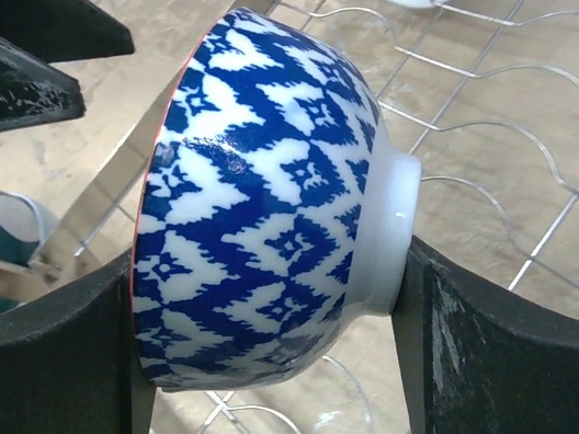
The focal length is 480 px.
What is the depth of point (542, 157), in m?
0.282
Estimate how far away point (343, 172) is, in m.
0.106
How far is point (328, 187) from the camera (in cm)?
10.3
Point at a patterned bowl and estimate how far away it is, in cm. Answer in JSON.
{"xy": [261, 267], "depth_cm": 9.9}
